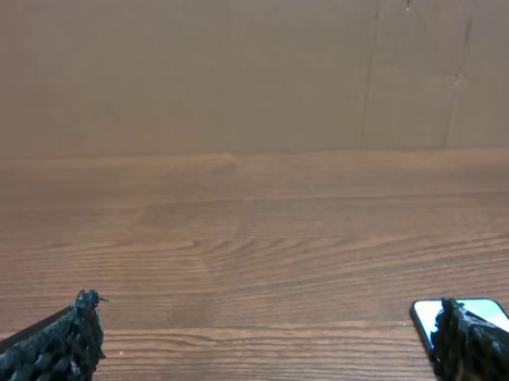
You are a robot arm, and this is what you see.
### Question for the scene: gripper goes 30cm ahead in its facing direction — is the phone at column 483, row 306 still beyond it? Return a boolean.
false

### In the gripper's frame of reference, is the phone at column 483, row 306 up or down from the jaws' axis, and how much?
You'd move 146mm down.

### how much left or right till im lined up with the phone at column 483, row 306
Probably 182mm to the right.

